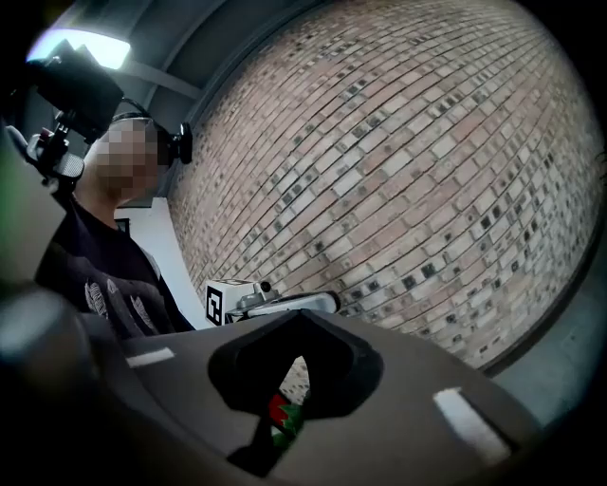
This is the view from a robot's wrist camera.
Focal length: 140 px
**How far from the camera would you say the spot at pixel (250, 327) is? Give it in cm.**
7.7 cm

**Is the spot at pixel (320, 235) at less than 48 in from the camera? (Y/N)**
Y

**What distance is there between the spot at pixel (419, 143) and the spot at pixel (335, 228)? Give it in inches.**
17.6 in

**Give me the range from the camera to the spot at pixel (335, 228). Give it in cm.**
53.9 cm

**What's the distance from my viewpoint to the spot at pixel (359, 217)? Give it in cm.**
49.4 cm

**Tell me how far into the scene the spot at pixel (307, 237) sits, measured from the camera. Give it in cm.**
59.5 cm

